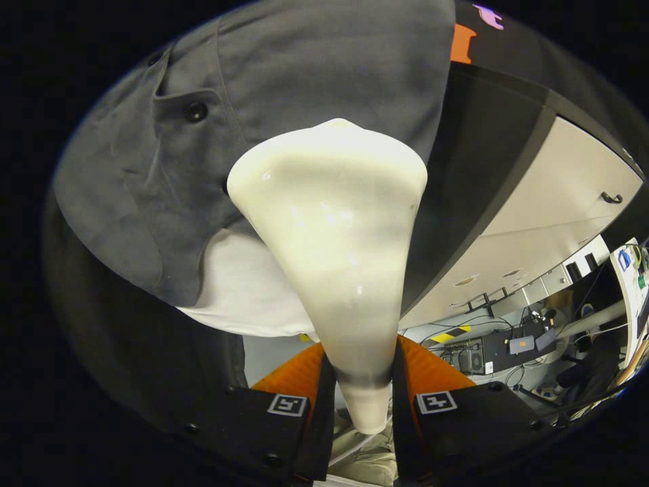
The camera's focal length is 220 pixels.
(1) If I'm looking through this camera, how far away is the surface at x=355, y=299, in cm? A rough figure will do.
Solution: 10 centimeters
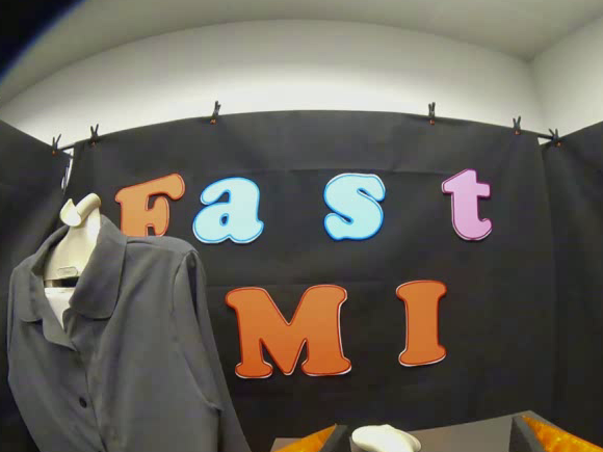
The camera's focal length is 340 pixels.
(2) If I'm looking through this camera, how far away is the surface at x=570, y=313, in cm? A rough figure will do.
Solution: 97 centimeters
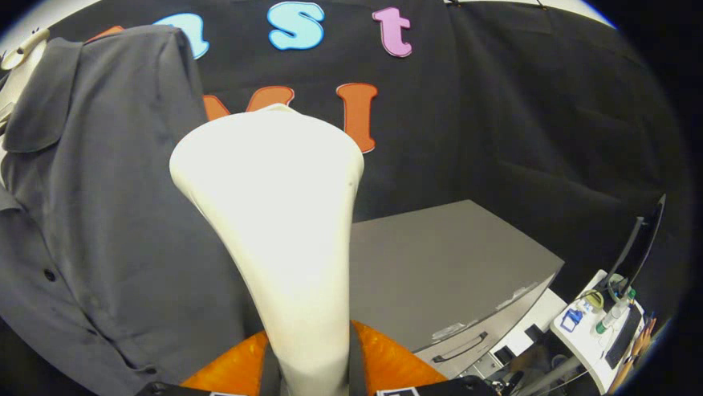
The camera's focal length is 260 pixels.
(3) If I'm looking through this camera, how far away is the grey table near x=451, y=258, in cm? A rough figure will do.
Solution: 44 centimeters
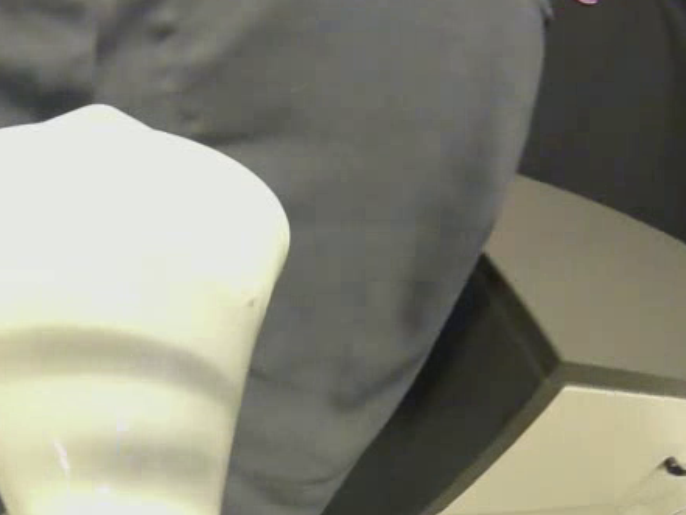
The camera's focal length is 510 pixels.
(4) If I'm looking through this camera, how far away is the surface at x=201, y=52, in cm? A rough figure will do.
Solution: 19 centimeters
